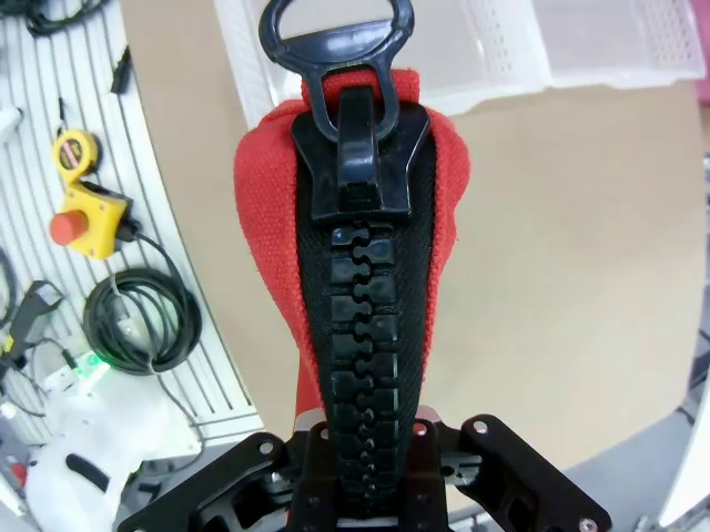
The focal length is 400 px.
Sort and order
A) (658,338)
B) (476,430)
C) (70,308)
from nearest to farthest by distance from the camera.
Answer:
(476,430)
(658,338)
(70,308)

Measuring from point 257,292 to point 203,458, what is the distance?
1.245 feet

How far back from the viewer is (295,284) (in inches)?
3.23

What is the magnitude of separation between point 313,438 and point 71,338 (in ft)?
1.841

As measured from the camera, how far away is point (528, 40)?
0.242 metres

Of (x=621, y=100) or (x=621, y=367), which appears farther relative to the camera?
(x=621, y=367)

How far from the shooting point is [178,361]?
479 millimetres

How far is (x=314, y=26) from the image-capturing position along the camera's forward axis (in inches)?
11.43

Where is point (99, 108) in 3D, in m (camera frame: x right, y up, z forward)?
(-0.326, 0.212, 0.411)

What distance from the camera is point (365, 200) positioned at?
0.073 m

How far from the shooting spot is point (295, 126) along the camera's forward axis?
0.281 ft

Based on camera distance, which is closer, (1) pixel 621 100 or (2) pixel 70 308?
(1) pixel 621 100

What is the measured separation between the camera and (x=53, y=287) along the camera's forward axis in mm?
464

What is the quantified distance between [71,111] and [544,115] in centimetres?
56.0

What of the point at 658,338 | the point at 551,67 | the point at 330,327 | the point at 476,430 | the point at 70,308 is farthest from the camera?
the point at 70,308

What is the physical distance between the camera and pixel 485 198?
350 millimetres

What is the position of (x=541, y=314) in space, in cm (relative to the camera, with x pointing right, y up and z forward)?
(19.6, -4.2, 39.2)

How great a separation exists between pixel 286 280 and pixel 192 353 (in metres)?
0.487

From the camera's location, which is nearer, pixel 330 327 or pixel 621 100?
pixel 330 327

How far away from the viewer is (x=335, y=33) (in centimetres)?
8.1

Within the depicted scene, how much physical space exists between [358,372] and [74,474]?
1.478 feet

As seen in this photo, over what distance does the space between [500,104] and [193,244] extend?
30.2cm

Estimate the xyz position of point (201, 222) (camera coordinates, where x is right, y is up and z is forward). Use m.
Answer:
(-0.135, 0.046, 0.336)
